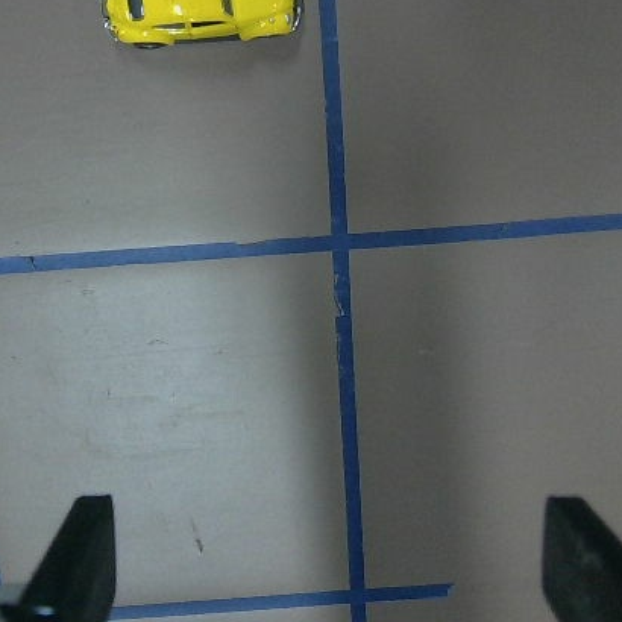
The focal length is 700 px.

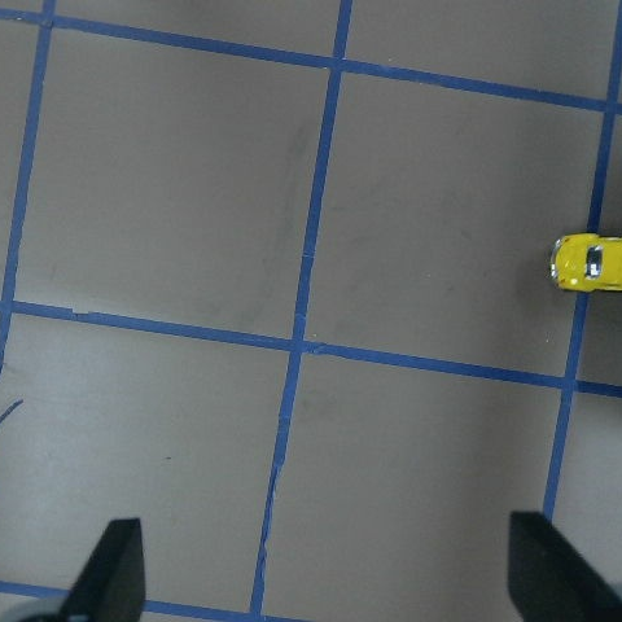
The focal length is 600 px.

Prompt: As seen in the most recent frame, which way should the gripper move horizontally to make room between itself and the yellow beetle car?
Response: Left

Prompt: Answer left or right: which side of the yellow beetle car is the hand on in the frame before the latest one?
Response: Right

